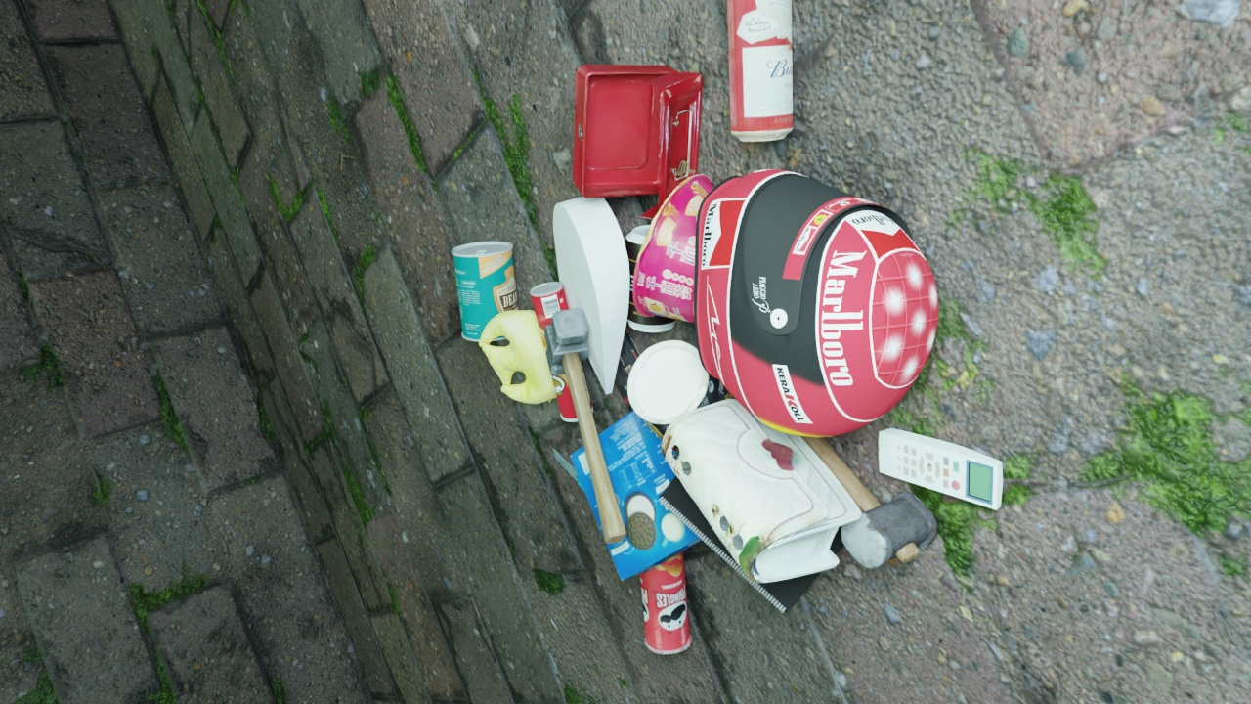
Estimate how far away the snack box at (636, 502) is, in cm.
121.6
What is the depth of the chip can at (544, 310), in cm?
136.8
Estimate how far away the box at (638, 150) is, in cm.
108.3
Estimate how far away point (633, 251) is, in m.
1.137
